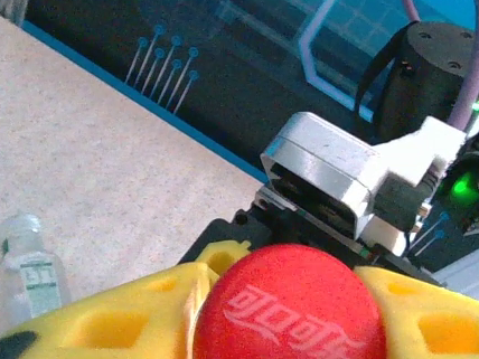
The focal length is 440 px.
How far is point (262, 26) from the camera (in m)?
0.722
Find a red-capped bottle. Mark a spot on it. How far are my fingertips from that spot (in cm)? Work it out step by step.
Where the fingertips would meet: pixel (280, 290), depth ≈ 9.3 cm
Red-capped bottle: pixel (289, 321), depth ≈ 6.8 cm
Forward = object depth − fingertip depth = 6.8 − 9.3 = -2.5 cm
Right of the fingertips ≈ 0.1 cm
Down from the fingertips ≈ -0.4 cm
Total distance = √(forward² + right² + down²) = √((-2.5)² + 0.1² + (-0.4)²) = 2.5 cm
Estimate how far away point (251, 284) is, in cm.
7.2
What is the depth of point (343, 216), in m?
0.162
